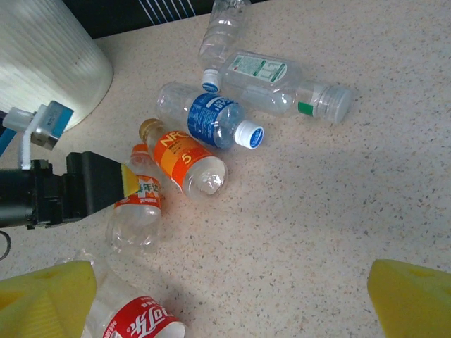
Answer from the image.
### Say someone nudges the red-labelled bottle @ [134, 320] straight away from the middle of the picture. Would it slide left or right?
Left.

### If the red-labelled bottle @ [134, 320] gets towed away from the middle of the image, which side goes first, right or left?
Left.

